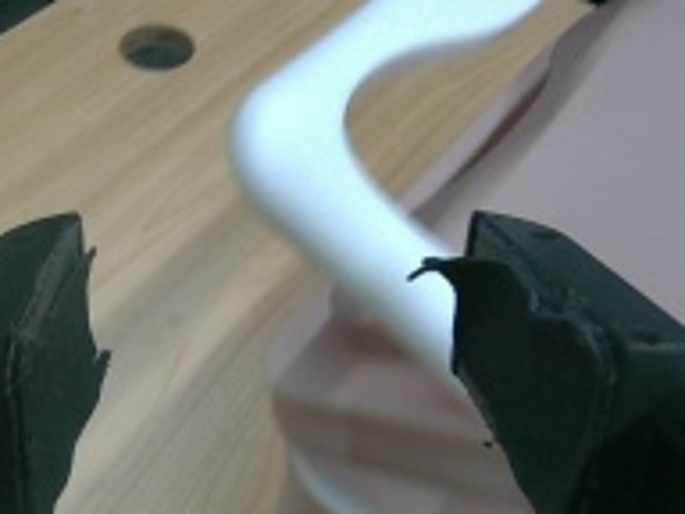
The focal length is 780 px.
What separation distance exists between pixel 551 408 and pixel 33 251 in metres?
0.066

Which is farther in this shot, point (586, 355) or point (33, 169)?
point (33, 169)

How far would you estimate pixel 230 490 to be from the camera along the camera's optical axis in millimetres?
324

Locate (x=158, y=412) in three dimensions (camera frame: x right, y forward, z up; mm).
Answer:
(-83, 340, -70)

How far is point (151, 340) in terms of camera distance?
36.3cm

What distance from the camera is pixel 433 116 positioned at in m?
0.503

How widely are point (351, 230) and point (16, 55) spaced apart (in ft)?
1.272

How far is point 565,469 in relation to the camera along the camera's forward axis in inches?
3.51

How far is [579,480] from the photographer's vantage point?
0.284 ft

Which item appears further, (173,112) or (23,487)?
(173,112)

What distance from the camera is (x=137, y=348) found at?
1.177 feet

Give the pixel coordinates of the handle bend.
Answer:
(326,133)

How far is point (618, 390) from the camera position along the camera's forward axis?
0.082 meters

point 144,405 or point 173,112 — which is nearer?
point 144,405

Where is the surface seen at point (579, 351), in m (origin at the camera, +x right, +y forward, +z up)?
(0.025, 0.086, -0.010)

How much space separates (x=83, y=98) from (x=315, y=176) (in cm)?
33.5

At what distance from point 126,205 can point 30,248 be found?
330 mm

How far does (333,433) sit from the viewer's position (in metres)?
0.197
